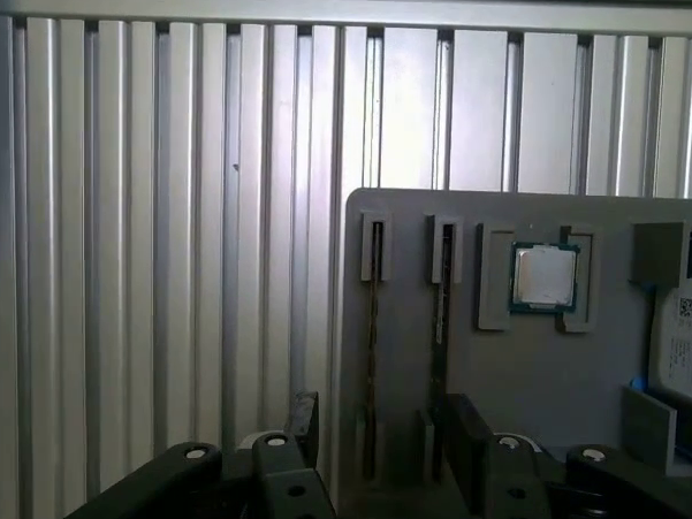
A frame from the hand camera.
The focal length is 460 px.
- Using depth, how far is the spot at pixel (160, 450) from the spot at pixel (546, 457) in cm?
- 22.9 centimeters
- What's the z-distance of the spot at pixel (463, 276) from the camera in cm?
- 25.0 centimeters
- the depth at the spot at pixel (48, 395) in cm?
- 26.3 centimeters
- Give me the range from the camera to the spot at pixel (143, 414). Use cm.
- 26.3 centimeters
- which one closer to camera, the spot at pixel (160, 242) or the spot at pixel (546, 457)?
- The spot at pixel (546, 457)
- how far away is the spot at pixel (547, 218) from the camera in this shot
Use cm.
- 24.9 centimeters
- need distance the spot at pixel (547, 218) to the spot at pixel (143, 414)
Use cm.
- 25.6 centimeters
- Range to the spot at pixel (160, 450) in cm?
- 26.4 centimeters
